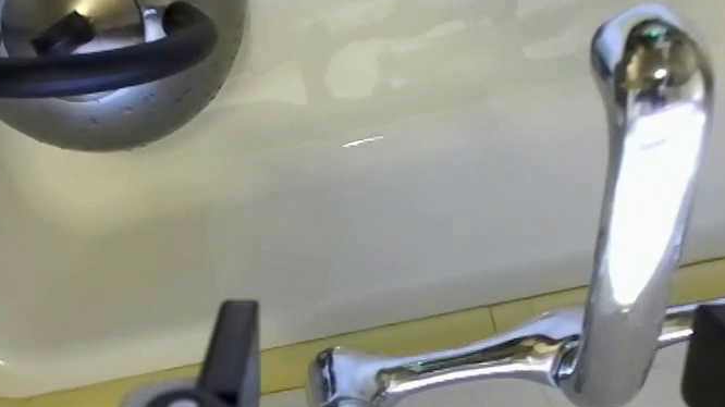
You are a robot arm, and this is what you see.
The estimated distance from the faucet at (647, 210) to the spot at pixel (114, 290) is 41.3 centimetres.
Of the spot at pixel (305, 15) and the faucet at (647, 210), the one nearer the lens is the faucet at (647, 210).
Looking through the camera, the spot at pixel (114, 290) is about 55.5 centimetres away.
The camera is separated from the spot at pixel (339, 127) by 60.1 centimetres.
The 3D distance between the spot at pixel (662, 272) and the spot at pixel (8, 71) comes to 27.6 centimetres.
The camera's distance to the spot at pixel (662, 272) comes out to 25.6 centimetres.
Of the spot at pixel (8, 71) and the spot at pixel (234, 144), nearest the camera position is the spot at pixel (8, 71).
